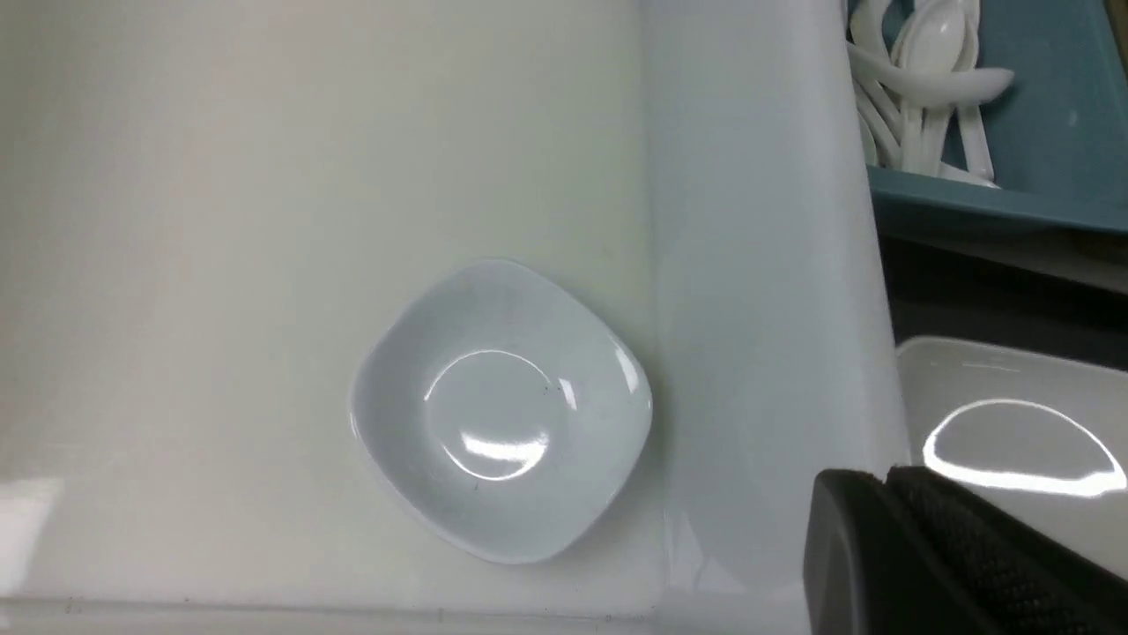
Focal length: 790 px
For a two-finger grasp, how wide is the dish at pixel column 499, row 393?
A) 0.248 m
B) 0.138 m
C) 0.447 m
B)
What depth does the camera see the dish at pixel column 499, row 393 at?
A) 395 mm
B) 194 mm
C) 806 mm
A)
